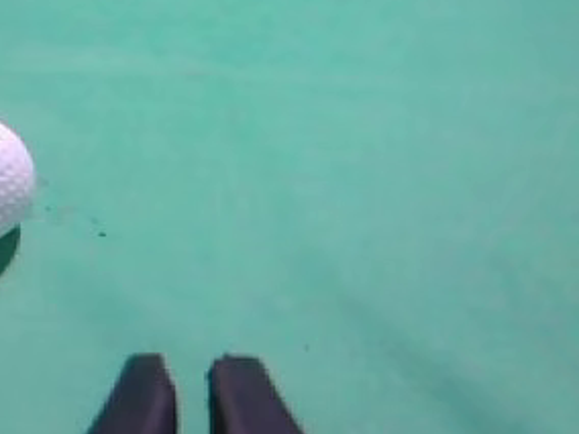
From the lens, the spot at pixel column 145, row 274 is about 0.307 m away.
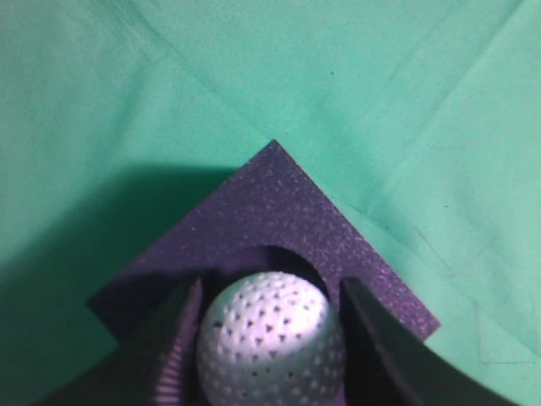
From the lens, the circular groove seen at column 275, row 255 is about 0.131 m away.
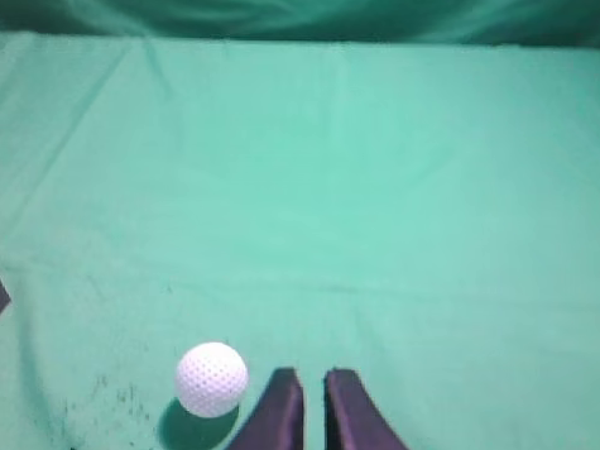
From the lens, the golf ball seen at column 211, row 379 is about 0.327 m away.
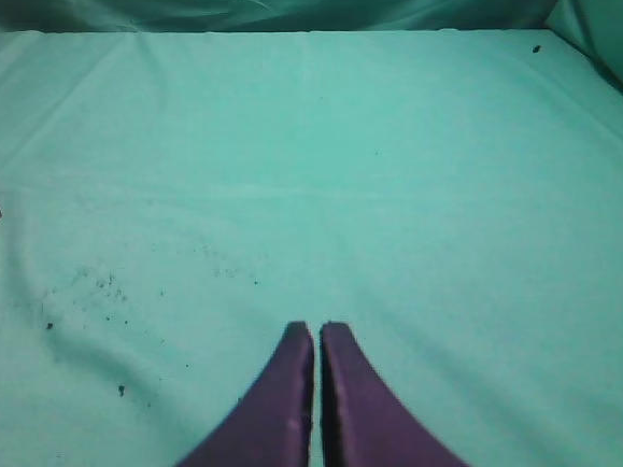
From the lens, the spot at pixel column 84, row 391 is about 0.272 m away.
